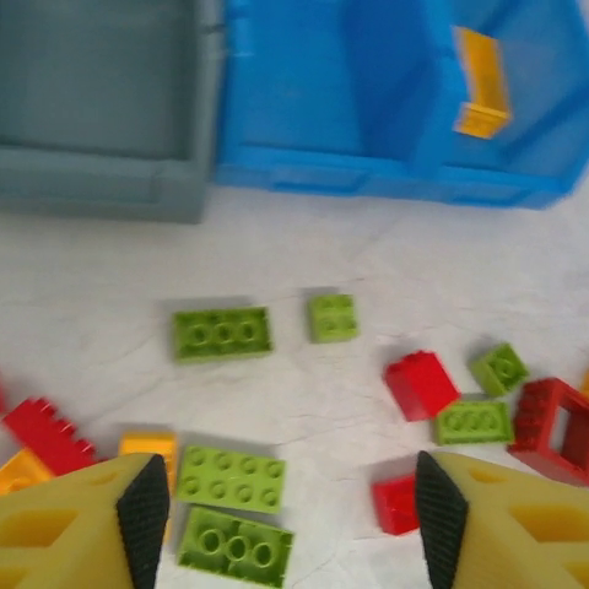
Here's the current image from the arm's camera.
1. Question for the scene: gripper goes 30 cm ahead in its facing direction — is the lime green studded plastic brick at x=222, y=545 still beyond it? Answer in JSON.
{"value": false}
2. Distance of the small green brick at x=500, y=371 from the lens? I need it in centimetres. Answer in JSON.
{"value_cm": 36.8}
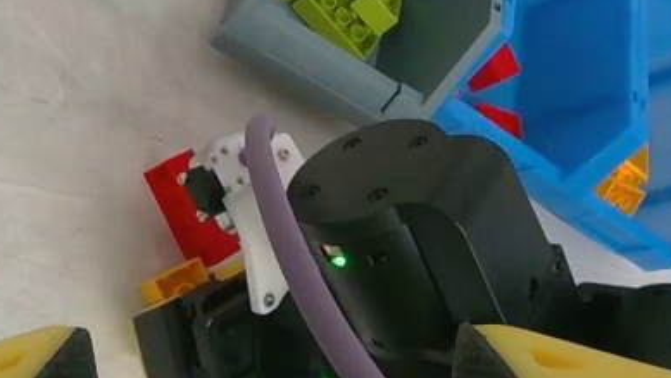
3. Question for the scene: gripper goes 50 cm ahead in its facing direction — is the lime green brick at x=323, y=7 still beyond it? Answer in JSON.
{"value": false}
